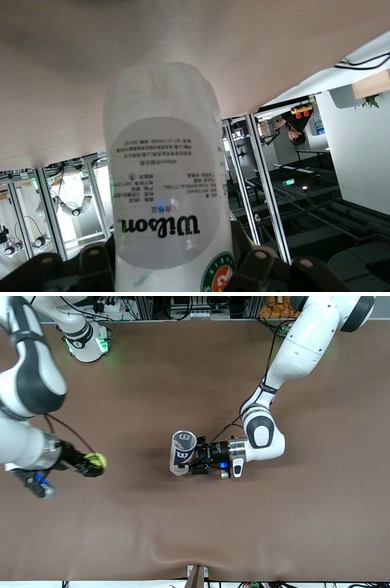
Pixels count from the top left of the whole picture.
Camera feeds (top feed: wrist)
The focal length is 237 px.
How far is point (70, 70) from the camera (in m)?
0.24
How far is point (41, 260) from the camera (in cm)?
10.2
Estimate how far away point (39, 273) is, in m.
0.10
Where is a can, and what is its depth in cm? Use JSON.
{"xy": [167, 200], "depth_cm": 10.8}
